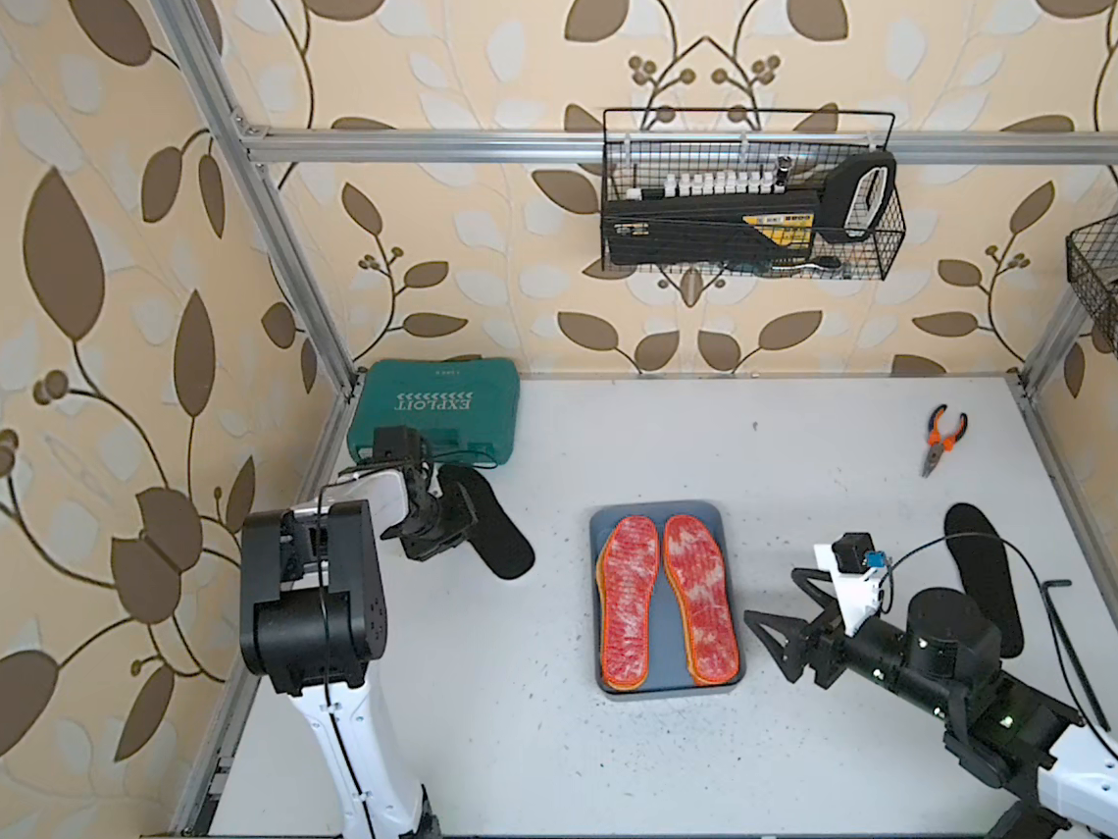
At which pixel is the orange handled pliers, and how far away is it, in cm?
(938, 442), 112.8 cm
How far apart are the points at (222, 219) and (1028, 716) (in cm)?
106.3
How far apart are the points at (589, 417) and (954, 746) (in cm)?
76.2
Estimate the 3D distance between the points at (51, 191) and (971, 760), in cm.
95.2
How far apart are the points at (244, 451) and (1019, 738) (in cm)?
97.1
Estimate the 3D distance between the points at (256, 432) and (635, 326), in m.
0.585
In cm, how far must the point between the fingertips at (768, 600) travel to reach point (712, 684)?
17.9
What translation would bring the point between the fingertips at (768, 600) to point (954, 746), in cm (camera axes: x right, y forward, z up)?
13.0, -15.6, -9.0
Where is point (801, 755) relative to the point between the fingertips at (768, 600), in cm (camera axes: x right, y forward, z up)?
5.4, 8.4, -20.0
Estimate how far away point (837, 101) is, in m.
0.907
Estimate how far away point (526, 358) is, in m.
1.247
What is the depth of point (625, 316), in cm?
116.5
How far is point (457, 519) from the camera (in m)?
0.924
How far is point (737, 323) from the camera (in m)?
1.184
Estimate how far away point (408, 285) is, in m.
1.122
